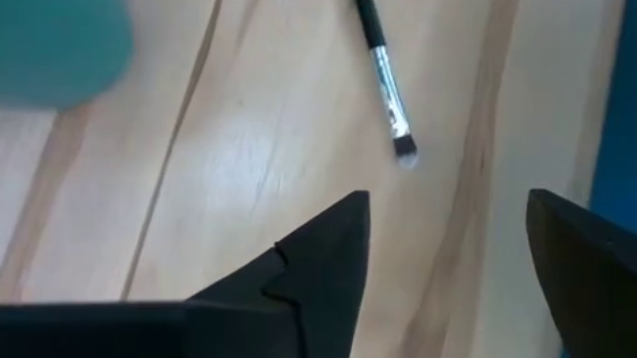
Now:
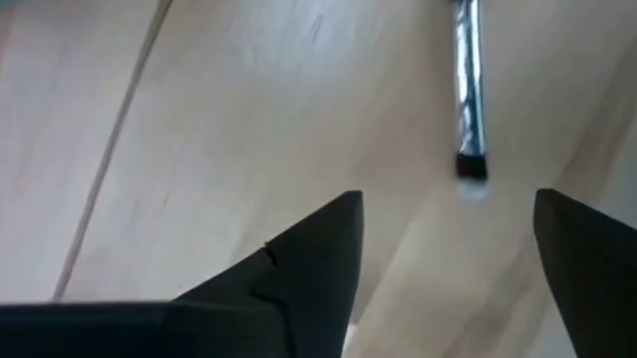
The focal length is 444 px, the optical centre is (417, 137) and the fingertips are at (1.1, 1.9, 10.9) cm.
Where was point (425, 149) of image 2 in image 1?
[373, 142]
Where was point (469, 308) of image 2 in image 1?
[430, 251]
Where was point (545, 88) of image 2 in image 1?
[436, 91]
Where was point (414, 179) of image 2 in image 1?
[370, 164]
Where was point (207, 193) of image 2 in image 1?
[231, 204]
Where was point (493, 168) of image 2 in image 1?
[416, 142]
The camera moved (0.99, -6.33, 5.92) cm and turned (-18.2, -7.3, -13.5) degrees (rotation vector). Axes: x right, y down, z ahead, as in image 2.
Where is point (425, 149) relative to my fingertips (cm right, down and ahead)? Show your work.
Match in image 1: (373, 142)
Lens distortion: small
Without the rotation = (373, 142) rotated by (18.2, 7.3, 13.5) degrees = (446, -6)
Disparity in y = -6 − 149 = -155 px
Pixels from centre = -6 − 137 = -143 px
Depth = (focal length × move down − pixels from centre × move ahead) ÷ disparity = (444 × (-6.33) − (-143) × 5.92) ÷ (-155) = (-2810.52 − (-846.56)) ÷ (-155) = -1963.96 ÷ (-155) = 12.7 cm
Right of the camera = (x − centre x) × depth ÷ focal length = (425 − 417) × 12.7 ÷ 444 = 0.2 cm
Down from the camera = (y − centre y) × depth ÷ focal length = (149 − 137) × 12.7 ÷ 444 = 0.3 cm
Offset = (right, down, depth) − fingertips = (0.2, 0.3, 12.7) − (1.1, 1.9, 10.9) = (-0.9, -1.6, 1.8) cm
If I closed now, would that point be between the fingertips? no
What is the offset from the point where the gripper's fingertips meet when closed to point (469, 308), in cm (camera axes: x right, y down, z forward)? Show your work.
Match in image 1: (430, 251)
Lens distortion: small
Without the rotation = (430, 251) rotated by (18.2, 7.3, 13.5) degrees = (476, 115)
Disparity in y = 115 − 308 = -193 px
Pixels from centre = 115 − 137 = -22 px
Depth = (focal length × move down − pixels from centre × move ahead) ÷ disparity = (444 × (-6.33) − (-22) × 5.92) ÷ (-193) = (-2810.52 − (-130.24)) ÷ (-193) = -2680.28 ÷ (-193) = 13.9 cm
Right of the camera = (x − centre x) × depth ÷ focal length = (469 − 417) × 13.9 ÷ 444 = 1.6 cm
Down from the camera = (y − centre y) × depth ÷ focal length = (308 − 137) × 13.9 ÷ 444 = 5.4 cm
Offset = (right, down, depth) − fingertips = (1.6, 5.4, 13.9) − (1.1, 1.9, 10.9) = (0.5, 3.5, 3.0) cm
If I closed now, would that point be between the fingertips? no
